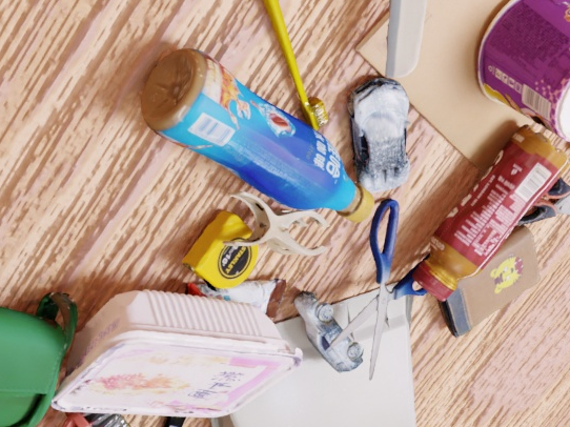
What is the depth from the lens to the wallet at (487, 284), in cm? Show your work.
Edge pixels: (449, 328), (536, 246)
True span across the view ≈ 12.3 cm
Apparent span = √((536 - 449)² + (328 - 246)²) = 120 px
Focal length ≈ 960 px
Distance from the camera = focal length × true span / apparent span = 960 × 12.3 / 120 = 98.4 cm
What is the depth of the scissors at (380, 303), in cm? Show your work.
Edge pixels: (391, 198), (342, 344)
True span across the view ≈ 14.2 cm
Apparent span = √((391 - 342)² + (344 - 198)²) = 154 px
Distance from the camera = focal length × true span / apparent span = 960 × 14.2 / 154 = 88.5 cm
